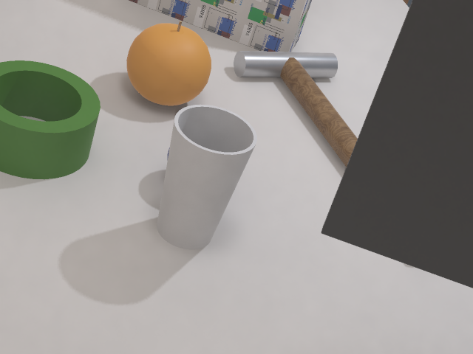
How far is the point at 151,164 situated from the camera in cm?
103.3

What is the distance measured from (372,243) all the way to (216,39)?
511 millimetres

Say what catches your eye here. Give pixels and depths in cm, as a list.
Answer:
- cup (202, 172): 89.6 cm

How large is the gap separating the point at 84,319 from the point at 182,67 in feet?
1.001

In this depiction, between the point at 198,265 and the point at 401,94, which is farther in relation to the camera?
the point at 198,265

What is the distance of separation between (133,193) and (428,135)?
330 mm

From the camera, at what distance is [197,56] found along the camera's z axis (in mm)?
1079

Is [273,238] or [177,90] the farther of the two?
[177,90]

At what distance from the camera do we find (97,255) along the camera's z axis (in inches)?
35.97

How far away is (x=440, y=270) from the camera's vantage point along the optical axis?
790mm

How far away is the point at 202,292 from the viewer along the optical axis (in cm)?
91.2

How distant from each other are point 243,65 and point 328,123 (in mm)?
117

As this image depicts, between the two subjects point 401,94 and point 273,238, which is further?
point 273,238

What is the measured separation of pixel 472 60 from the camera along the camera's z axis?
0.706 metres

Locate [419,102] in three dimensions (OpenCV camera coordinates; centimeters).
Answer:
(11.4, -4.7, 72.8)

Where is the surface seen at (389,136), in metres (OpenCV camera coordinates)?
(0.097, -0.026, 0.746)

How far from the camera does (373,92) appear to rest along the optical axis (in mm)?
1248

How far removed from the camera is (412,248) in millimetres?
786
